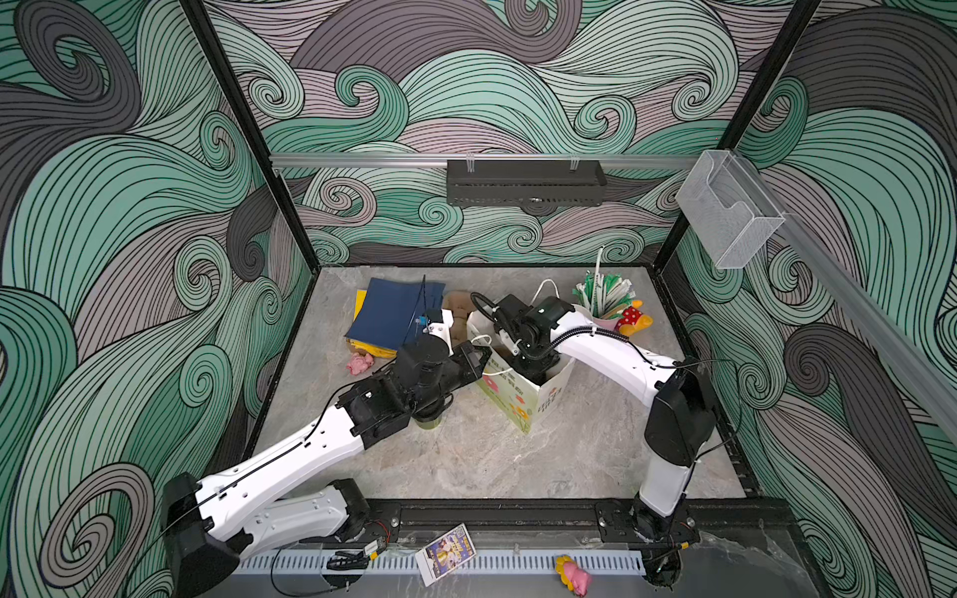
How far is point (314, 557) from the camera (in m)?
0.71
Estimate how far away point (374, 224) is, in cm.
115.2
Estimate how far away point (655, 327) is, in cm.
106.7
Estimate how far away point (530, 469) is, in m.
0.82
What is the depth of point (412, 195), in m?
1.08
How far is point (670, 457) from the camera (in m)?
0.50
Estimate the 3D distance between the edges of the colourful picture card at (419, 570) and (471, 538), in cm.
10.9
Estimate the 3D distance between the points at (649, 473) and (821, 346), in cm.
44.5
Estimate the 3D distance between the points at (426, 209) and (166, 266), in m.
0.65
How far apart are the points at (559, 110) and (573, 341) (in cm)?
62.3
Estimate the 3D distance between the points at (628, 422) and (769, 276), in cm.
46.5
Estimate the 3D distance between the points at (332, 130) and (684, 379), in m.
0.94
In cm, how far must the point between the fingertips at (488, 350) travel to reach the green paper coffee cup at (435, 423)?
27.0
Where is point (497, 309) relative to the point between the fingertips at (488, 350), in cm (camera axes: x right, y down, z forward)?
1.5, -7.9, -1.3
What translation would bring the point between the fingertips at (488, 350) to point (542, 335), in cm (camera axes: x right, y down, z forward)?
8.5, -3.8, -9.4
